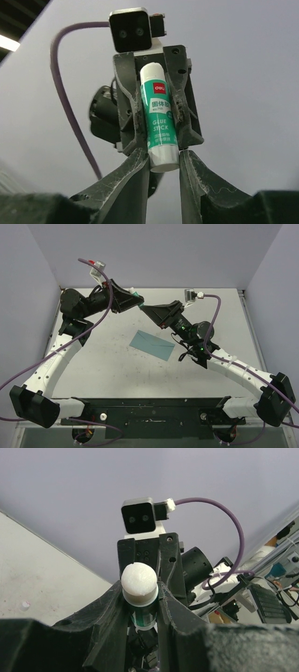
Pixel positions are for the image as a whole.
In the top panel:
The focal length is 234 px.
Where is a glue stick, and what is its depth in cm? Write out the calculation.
Position in the image: (158, 120)
Edges: (146, 119), (172, 115)
Apparent size = √((172 - 146)² + (119 - 115)²) = 26 px
True size ≈ 1.7 cm
Depth = focal length · true size / apparent size = 234 · 1.7 / 26 = 15.3 cm
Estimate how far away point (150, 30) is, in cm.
25.2
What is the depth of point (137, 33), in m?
0.250
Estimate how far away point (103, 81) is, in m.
0.686
